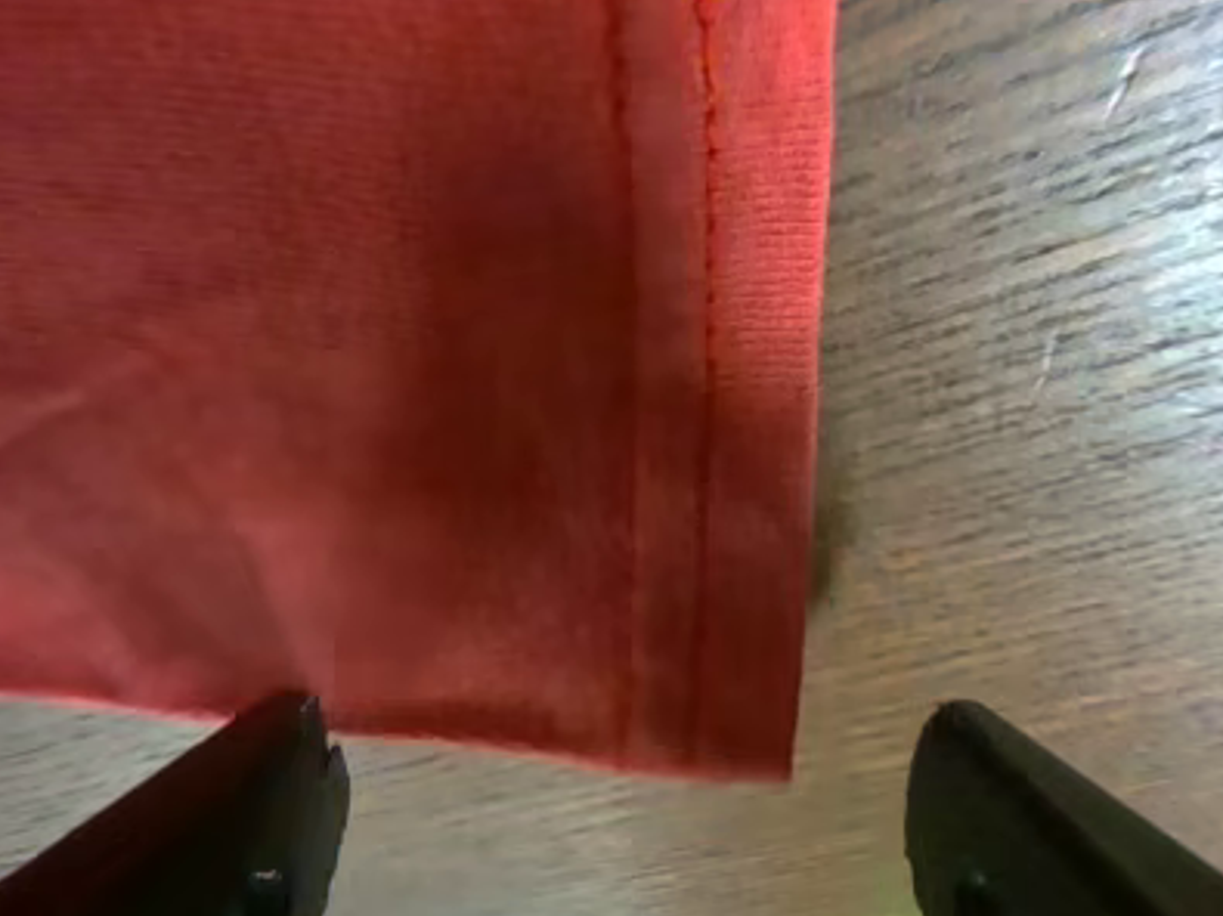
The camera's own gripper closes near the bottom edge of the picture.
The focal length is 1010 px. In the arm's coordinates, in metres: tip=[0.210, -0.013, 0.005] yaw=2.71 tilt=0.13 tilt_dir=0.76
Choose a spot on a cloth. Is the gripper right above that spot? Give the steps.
Cloth: at (230, 304)
Going straight down, the gripper lands at: (631, 710)
Gap right in the image ≈ -0.035 m
Gap up in the image ≈ 0.049 m
Image right, in the arm's axes = (cos(yaw), sin(yaw)) = (cos(2.71), sin(2.71)) = (-0.908, 0.418)
Image up, in the arm's axes = (-sin(yaw), cos(yaw)) = (-0.418, -0.908)
Move = gap right × image right + gap up × image up = -0.035 × (-0.908, 0.418) + 0.049 × (-0.418, -0.908) = (0.011, -0.059) m
Target = tip + move = (0.210, -0.013) + (0.011, -0.059) = (0.221, -0.072) m
Length of the move = √(0.011² + (-0.059)²) = 0.060 m
Lined up (within 0.02 m)? 0.060 ≥ 0.02, so no
